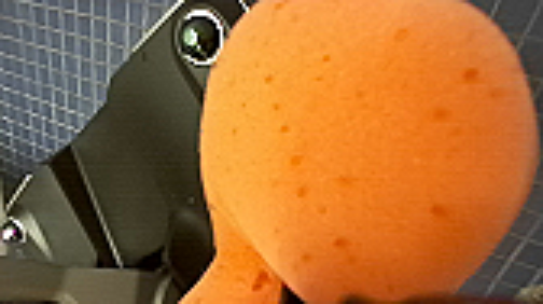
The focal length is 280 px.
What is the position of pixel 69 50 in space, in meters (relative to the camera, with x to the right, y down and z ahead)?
(-0.497, -0.267, 0.718)

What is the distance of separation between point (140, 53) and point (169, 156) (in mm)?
129

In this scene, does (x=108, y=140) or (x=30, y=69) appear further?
(x=30, y=69)

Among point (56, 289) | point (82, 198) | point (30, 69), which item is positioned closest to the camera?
point (56, 289)

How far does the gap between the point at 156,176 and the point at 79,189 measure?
0.685 ft

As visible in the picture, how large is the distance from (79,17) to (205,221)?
633 millimetres

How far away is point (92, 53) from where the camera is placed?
697 millimetres

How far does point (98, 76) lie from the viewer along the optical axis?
28.14 inches

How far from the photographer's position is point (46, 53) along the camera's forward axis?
749 millimetres

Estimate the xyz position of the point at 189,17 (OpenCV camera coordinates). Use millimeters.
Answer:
(-75, -138, 283)

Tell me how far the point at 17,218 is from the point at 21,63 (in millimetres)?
523

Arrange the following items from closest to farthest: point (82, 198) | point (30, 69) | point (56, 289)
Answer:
point (56, 289) < point (82, 198) < point (30, 69)

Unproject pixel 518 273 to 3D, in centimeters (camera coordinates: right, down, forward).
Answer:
(47.8, 22.3, 52.4)

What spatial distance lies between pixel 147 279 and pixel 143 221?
14.1cm

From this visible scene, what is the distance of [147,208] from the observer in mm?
429

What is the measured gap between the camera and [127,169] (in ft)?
1.439

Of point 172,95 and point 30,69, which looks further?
point 30,69

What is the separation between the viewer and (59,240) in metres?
0.497

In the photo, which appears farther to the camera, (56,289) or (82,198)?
(82,198)

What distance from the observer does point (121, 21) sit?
0.628m

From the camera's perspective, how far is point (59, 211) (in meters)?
0.477

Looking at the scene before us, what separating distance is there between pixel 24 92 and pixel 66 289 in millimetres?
823

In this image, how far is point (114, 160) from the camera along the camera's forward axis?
45.1 cm
